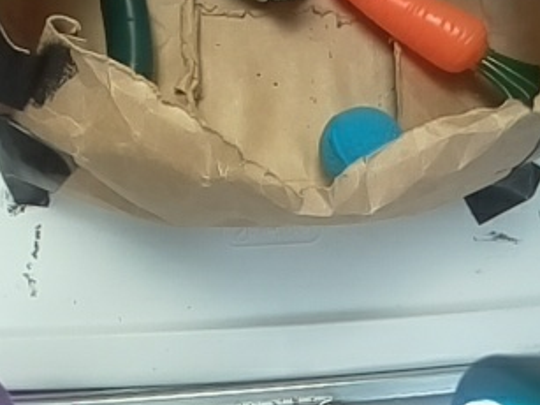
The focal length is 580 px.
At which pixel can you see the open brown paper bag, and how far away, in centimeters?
(81, 122), 18.3 centimeters

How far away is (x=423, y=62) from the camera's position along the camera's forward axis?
0.293 meters

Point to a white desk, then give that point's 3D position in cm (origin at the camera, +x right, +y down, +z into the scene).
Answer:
(275,279), at (0.3, 3.8, 29.2)

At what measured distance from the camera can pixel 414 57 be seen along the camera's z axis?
0.293 meters

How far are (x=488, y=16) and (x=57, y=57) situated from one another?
8.68 inches

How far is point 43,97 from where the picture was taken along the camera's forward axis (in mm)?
184

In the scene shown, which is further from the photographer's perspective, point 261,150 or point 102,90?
point 261,150

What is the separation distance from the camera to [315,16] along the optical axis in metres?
0.299

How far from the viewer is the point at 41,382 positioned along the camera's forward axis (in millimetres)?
279

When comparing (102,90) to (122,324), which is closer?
(102,90)

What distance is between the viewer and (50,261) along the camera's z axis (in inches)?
11.29

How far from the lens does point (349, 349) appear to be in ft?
0.947

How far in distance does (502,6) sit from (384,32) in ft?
0.193

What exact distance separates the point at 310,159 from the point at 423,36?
78 mm

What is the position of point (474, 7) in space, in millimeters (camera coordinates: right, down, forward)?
(104, -99, 302)

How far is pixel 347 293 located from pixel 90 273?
0.129 m

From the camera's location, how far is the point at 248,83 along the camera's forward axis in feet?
0.961

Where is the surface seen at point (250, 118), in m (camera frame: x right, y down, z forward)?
(-0.009, -0.042, 0.291)
